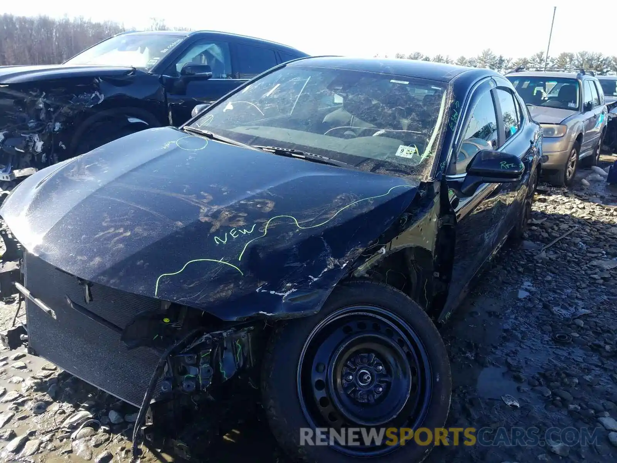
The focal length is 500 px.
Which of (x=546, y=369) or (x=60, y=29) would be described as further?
(x=60, y=29)

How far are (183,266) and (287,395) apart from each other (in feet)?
2.18

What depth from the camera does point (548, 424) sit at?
2.71m

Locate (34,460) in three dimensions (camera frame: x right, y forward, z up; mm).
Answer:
(-1204, 2217, -1007)

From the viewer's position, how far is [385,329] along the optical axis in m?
2.29

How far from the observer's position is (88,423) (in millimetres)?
2438

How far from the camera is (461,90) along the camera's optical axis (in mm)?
3164

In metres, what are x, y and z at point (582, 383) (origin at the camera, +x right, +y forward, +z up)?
(1.68, 3.10, -0.93)

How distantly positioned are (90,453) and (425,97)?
8.72 ft

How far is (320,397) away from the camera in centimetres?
209

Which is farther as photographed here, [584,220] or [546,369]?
[584,220]

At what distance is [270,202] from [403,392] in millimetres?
1040

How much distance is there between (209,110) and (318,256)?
212 cm

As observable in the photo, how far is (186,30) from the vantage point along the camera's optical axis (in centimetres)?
659

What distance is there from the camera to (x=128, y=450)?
7.50 feet

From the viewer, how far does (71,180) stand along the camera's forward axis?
264cm

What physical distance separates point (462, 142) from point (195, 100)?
391 cm

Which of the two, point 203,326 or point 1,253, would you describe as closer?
point 203,326

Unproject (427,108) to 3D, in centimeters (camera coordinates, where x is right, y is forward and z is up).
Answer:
(72, 308, 75)

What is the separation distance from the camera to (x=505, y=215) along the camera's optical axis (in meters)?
4.05

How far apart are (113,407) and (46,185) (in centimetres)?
119

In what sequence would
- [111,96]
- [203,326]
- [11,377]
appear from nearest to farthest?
[203,326]
[11,377]
[111,96]

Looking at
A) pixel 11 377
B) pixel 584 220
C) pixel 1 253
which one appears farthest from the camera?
pixel 584 220
